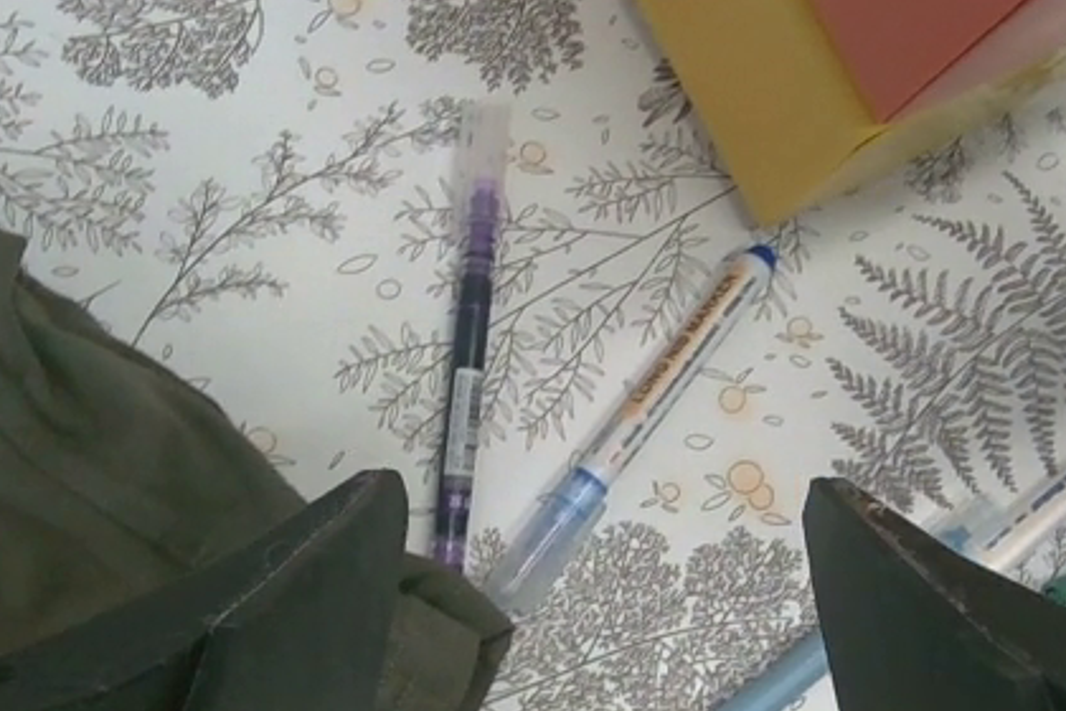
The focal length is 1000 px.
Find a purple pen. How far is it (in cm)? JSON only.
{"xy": [483, 138], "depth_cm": 29.6}
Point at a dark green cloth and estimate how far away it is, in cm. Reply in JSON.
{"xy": [26, 476], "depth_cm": 21.2}
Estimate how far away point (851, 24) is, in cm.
23.2
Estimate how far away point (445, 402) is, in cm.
28.2
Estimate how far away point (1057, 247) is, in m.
0.35
